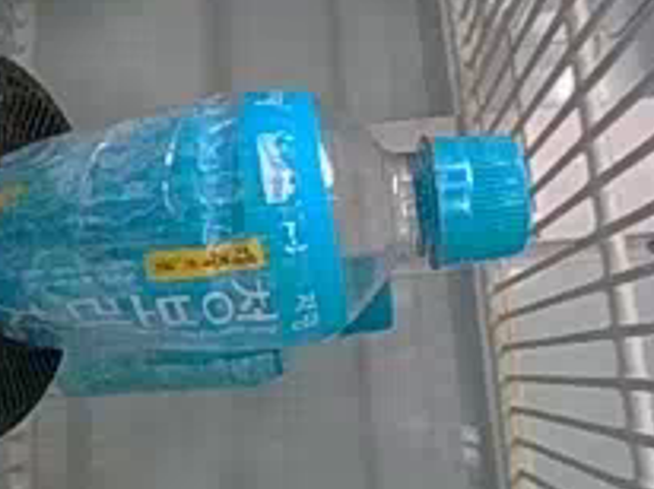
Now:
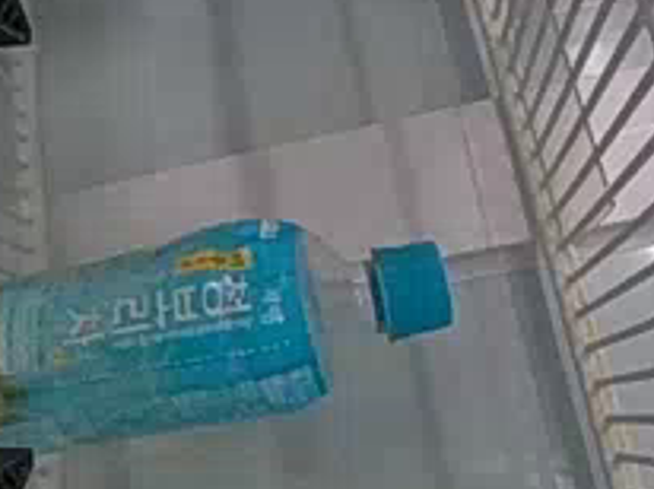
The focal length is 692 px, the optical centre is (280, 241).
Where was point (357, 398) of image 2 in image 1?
[303, 368]
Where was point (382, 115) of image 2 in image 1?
[354, 117]
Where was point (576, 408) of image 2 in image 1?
[488, 395]
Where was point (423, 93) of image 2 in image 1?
[394, 101]
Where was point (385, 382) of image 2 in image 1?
[329, 357]
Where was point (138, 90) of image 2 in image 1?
[131, 63]
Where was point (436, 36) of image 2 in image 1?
[412, 49]
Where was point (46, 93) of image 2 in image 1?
[42, 54]
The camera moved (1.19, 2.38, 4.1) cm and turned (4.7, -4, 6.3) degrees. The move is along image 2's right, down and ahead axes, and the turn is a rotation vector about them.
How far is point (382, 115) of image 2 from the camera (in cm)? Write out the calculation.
Match in image 1: (354, 117)
Lens distortion: small
With the camera's turn undone = (354, 117) rotated by (-4.7, 4, -6.3) degrees = (391, 164)
Parallax in y = 164 - 115 = 49 px
Pixels from centre = 164 - 241 = -77 px
Depth = (focal length × move down - pixels from centre × move ahead) / parallax = (692 × 2.38 - (-77) × 4.1) / 49 = (1646.96 - (-315.7)) / 49 = 1962.66 / 49 = 40.1 cm
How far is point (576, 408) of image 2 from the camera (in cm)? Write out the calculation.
Match in image 1: (488, 395)
Lens distortion: small
With the camera's turn undone = (488, 395) rotated by (-4.7, 4, -6.3) degrees = (567, 433)
Parallax in y = 433 - 408 = 25 px
Pixels from centre = 433 - 241 = 192 px
Depth = (focal length × move down - pixels from centre × move ahead) / parallax = (692 × 2.38 - 192 × 4.1) / 25 = (1646.96 - 787.2) / 25 = 859.76 / 25 = 34.4 cm
